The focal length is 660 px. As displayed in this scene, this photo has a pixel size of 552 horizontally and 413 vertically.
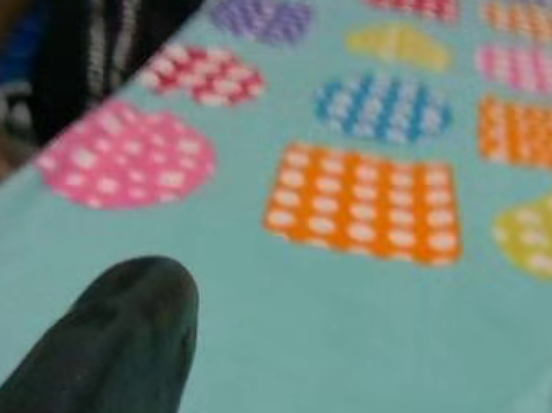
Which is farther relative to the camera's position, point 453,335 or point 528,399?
point 453,335

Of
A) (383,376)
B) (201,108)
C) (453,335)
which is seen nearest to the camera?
(383,376)

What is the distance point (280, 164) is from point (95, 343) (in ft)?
1.42

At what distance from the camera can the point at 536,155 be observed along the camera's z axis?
555 mm

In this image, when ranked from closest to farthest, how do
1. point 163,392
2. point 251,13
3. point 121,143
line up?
point 163,392 → point 121,143 → point 251,13

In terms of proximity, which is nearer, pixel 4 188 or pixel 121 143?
pixel 4 188

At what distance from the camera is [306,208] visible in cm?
45.8

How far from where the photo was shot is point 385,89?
25.13 inches

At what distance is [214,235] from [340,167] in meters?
0.13

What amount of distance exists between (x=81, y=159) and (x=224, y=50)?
9.52 inches

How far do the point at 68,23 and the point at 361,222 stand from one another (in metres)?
0.85

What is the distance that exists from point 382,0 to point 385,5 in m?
0.01

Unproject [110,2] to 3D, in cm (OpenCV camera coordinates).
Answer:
(-25.7, -32.2, 110.7)

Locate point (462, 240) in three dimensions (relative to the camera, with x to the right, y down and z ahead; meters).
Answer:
(0.130, 0.023, 0.438)

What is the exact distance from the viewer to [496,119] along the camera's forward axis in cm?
61.0

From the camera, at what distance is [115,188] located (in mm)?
454

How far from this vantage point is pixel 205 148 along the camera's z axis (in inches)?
20.14

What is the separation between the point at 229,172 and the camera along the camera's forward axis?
19.17 inches

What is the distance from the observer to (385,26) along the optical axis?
77.7 centimetres

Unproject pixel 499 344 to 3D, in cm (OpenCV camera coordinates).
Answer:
(12.8, 7.9, 35.3)

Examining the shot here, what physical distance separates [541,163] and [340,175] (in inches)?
7.37

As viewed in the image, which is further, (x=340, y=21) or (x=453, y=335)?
(x=340, y=21)

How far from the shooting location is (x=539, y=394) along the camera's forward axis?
302 millimetres
